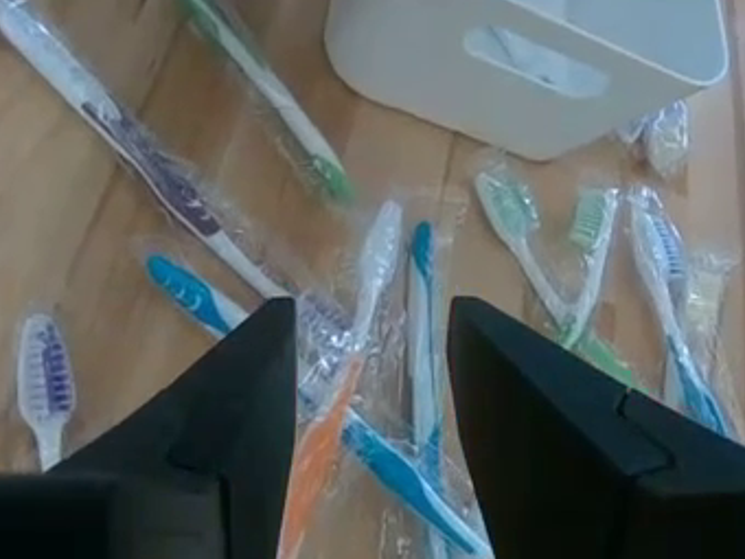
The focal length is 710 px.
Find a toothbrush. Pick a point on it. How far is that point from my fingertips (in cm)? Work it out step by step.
Where the fingertips would meet: pixel (386, 317), depth ~ 11.0 cm
Toothbrush: pixel (44, 369), depth ~ 20.3 cm
Forward = object depth - fingertip depth = 20.3 - 11.0 = 9.3 cm
Right of the fingertips ~ -8.9 cm
Down from the fingertips ~ 3.1 cm
Total distance = sqrt(forward**2 + right**2 + down**2) = sqrt(9.3**2 + (-8.9)**2 + 3.1**2) = 13.2 cm
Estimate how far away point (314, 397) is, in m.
0.23
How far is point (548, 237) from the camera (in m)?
0.30
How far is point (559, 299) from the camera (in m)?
0.29
